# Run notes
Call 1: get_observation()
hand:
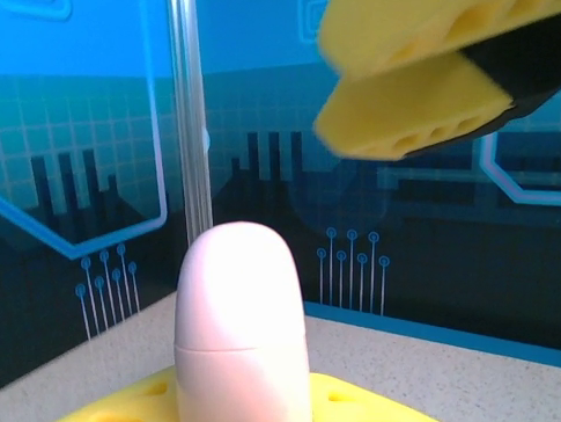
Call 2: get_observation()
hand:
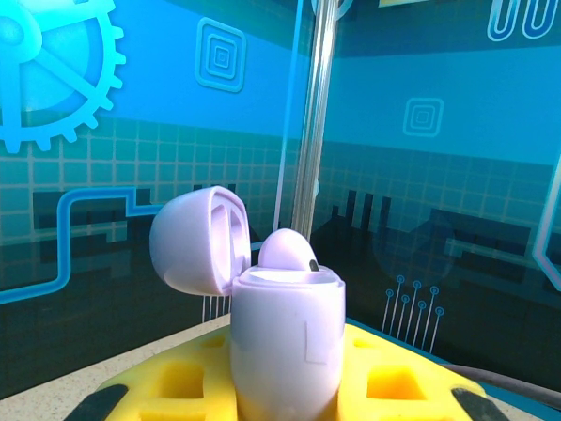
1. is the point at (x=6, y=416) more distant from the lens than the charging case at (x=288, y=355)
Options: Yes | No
Yes
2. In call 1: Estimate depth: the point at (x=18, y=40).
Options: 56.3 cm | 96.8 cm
56.3 cm
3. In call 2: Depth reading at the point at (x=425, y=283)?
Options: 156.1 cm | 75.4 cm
75.4 cm
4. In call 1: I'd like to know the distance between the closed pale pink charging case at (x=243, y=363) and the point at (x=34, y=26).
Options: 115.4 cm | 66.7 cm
66.7 cm
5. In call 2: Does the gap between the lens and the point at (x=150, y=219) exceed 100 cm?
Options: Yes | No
No
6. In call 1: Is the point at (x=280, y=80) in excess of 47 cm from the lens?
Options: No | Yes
Yes
